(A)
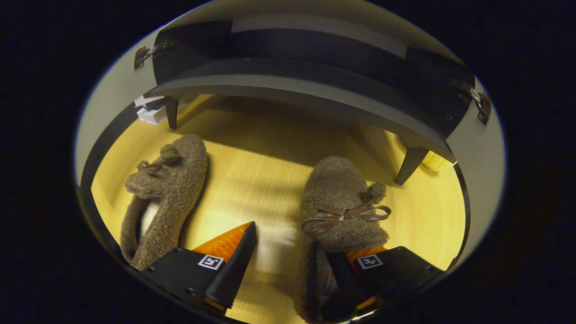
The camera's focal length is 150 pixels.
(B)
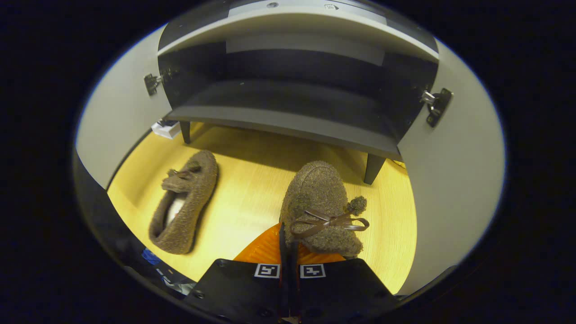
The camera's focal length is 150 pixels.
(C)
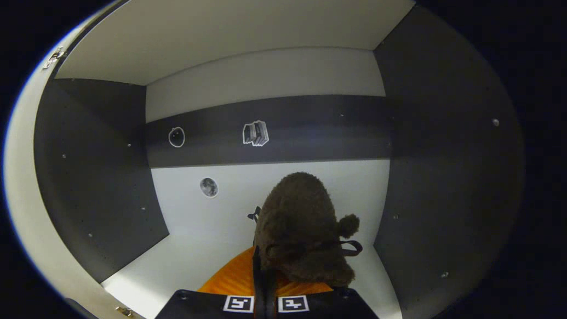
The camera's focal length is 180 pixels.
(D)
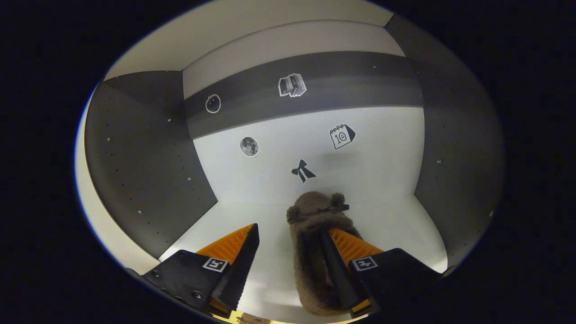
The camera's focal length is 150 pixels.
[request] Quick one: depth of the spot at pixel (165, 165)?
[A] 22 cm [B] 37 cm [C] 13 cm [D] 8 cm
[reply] A
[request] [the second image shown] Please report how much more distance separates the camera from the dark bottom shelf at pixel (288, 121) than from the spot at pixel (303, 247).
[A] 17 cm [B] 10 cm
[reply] B
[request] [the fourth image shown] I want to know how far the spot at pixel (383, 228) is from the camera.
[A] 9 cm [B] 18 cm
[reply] B
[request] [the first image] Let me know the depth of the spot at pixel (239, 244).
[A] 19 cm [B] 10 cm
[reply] B
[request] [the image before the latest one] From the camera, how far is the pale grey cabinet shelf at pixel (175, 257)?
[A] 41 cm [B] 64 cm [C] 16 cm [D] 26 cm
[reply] D
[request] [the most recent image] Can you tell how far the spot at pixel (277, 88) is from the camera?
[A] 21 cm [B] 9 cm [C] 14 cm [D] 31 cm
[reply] A
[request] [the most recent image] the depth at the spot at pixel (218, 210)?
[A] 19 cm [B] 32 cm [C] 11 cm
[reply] B
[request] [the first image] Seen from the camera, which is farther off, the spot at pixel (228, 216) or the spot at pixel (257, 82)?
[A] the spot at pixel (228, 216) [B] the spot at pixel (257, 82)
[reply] A
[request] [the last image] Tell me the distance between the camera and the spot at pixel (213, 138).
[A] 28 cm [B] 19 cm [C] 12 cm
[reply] A
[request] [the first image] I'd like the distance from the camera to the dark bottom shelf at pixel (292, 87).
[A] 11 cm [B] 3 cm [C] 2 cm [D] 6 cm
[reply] A
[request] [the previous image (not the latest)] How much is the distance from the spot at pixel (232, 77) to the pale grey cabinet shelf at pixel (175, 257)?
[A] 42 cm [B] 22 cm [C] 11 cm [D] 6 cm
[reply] A
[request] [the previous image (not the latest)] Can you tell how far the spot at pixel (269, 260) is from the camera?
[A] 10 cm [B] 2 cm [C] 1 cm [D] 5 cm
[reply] A
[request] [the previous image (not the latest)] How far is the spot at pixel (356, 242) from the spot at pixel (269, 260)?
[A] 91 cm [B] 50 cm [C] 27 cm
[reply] C
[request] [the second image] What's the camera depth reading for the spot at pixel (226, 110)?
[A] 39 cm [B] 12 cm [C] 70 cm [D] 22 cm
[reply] D
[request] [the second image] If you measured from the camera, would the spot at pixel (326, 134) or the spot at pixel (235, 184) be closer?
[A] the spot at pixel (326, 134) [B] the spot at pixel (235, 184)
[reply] A
